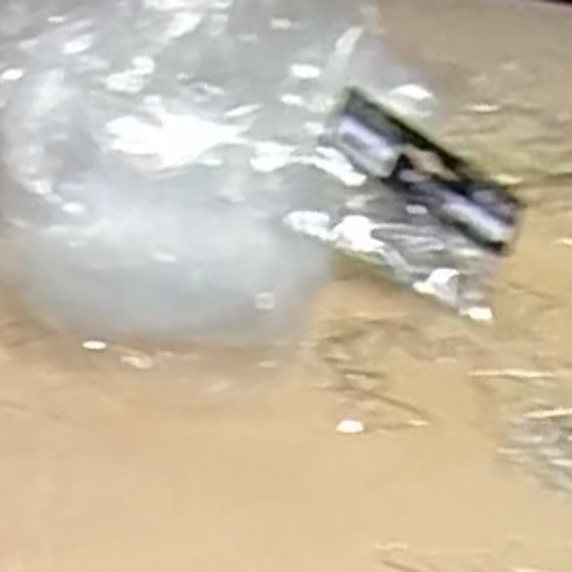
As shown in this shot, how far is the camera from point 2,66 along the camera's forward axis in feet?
1.560

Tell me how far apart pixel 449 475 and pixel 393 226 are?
132mm

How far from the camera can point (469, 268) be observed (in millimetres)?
514

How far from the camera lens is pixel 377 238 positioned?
49.6cm

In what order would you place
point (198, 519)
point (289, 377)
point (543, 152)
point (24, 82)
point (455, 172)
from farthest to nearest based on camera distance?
point (543, 152) → point (455, 172) → point (24, 82) → point (289, 377) → point (198, 519)

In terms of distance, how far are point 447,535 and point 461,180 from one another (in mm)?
205

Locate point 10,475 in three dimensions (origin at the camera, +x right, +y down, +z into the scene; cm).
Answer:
(-9.5, 6.5, 39.2)

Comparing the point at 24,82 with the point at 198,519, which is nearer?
the point at 198,519

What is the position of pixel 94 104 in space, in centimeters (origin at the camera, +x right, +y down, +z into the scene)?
(-8.4, -7.9, 51.1)

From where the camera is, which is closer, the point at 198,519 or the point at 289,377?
the point at 198,519

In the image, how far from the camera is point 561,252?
53.8 centimetres

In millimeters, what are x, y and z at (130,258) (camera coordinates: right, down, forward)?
(-66, -12, 489)

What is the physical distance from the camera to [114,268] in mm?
483

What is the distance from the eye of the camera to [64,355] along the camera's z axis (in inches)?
17.30

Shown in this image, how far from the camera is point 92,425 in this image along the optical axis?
1.360ft

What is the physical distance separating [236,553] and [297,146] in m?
0.210

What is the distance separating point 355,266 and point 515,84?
0.222 meters

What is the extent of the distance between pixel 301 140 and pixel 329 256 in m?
0.061

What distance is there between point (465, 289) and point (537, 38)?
274mm

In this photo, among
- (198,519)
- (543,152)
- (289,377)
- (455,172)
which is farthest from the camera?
(543,152)

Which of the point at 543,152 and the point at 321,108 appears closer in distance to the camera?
the point at 321,108

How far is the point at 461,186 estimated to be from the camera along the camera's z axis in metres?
0.546

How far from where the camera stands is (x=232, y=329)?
454mm
